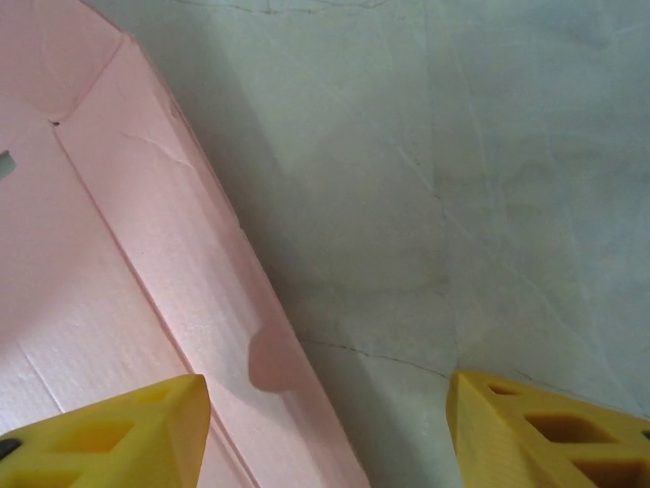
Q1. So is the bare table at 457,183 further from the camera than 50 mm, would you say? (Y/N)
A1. Y

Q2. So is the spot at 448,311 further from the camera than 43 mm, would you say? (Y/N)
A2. Y

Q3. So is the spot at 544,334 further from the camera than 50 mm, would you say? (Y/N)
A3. Y

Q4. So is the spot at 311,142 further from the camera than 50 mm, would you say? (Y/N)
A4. Y

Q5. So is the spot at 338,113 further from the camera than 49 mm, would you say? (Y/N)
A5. Y

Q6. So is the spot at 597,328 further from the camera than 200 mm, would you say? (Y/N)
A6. N

